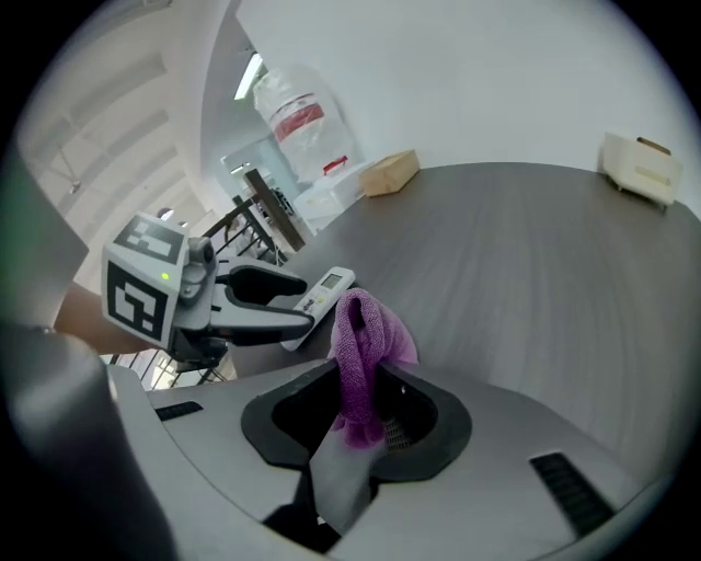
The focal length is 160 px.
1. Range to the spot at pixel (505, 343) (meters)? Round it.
Estimated at 0.10 meters.
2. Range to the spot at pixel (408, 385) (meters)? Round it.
Estimated at 0.07 meters.
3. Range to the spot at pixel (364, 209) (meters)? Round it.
Estimated at 0.45 meters.
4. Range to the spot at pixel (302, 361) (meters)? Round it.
Estimated at 0.18 meters.
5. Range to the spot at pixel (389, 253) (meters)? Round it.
Estimated at 0.26 meters.
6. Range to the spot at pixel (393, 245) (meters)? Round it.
Estimated at 0.27 meters.
